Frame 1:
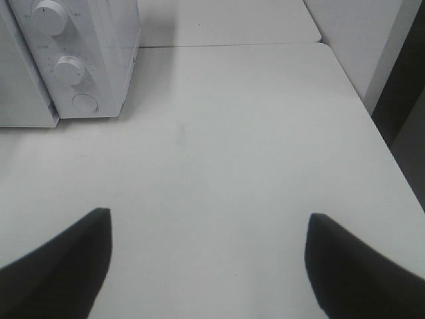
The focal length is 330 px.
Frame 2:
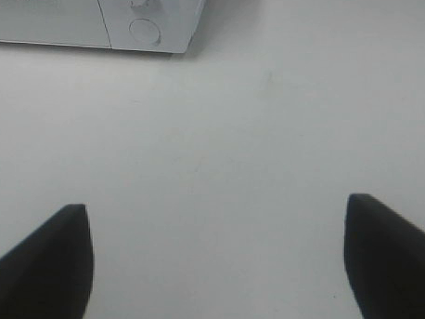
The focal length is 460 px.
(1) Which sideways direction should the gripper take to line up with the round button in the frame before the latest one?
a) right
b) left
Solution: b) left
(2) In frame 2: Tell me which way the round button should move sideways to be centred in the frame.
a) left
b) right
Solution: b) right
